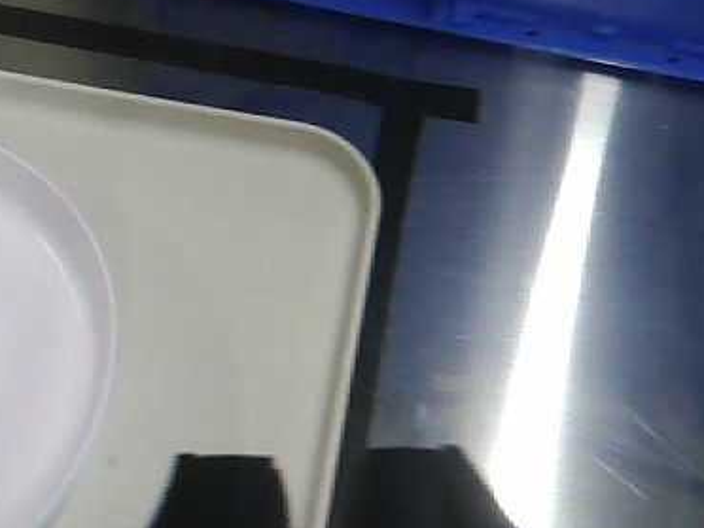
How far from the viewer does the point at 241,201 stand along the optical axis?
340 mm

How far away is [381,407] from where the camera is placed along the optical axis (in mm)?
307

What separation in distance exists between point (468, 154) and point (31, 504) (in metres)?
0.203

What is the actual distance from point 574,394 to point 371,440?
71 mm

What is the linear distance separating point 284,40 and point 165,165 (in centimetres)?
8.2

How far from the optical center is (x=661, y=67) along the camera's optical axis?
38.6cm

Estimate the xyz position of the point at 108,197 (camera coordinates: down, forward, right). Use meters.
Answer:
(-0.024, 0.335, -0.088)

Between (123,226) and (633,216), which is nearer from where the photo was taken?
(123,226)

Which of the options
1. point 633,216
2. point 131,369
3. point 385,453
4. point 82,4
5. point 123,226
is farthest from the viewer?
point 82,4

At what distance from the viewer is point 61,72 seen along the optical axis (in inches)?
14.44

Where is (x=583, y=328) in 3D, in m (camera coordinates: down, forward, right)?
(0.023, 0.331, 0.081)

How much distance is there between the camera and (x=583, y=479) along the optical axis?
11.89 inches

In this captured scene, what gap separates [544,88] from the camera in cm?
38.7

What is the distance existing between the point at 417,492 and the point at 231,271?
0.234m

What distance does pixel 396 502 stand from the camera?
95mm

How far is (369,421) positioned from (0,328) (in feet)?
0.404

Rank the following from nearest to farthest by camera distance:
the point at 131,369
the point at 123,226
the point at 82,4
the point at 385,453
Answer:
the point at 385,453 < the point at 131,369 < the point at 123,226 < the point at 82,4

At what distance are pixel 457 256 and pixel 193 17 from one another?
15.2cm

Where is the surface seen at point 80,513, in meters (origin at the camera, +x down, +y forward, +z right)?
(0.075, 0.276, -0.081)

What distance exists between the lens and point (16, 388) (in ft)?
0.949

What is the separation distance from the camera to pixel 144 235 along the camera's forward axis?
0.329m

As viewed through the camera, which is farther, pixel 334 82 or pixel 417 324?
pixel 334 82

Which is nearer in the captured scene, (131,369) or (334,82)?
(131,369)
